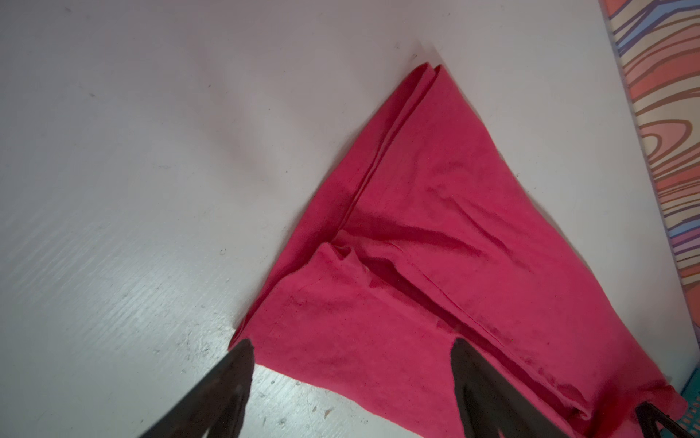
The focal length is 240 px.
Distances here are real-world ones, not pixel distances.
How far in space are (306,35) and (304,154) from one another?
6.6 cm

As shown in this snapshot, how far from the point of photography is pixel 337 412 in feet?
0.66

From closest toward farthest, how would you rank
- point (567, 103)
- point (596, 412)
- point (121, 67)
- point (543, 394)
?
1. point (121, 67)
2. point (567, 103)
3. point (543, 394)
4. point (596, 412)

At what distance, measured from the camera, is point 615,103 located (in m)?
0.25

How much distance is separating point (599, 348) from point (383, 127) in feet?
1.31

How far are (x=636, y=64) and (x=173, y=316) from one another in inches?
19.00

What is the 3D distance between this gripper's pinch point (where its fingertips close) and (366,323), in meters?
0.10

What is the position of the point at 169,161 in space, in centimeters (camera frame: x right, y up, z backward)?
(-10.0, 2.7, -13.5)

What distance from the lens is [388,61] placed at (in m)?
0.17

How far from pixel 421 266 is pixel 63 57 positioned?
0.23m

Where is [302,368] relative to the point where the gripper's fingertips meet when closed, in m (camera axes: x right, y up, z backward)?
(-0.035, -0.054, -0.085)

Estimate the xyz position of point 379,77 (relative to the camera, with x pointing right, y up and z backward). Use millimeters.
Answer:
(19, 88, -168)

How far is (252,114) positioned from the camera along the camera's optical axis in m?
0.14

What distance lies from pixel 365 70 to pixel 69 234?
0.614 feet

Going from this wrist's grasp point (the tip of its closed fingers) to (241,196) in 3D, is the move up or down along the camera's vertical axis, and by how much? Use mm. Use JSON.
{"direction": "up", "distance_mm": 62}

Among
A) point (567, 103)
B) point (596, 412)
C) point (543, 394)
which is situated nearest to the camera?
point (567, 103)

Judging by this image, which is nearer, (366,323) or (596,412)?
(366,323)

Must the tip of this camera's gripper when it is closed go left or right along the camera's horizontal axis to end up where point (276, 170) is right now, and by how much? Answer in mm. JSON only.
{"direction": "left", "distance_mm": 46}

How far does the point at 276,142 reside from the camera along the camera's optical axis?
0.498 ft

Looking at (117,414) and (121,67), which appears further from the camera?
(117,414)

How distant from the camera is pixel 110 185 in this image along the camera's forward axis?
128 millimetres

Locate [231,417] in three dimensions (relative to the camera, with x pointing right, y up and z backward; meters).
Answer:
(-0.040, -0.062, -0.081)

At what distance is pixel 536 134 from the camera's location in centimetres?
22.5

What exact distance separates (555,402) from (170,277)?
1.413ft

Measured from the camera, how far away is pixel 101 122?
0.12m

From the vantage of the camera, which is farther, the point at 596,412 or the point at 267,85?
the point at 596,412

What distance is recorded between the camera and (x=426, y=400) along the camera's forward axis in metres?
0.23
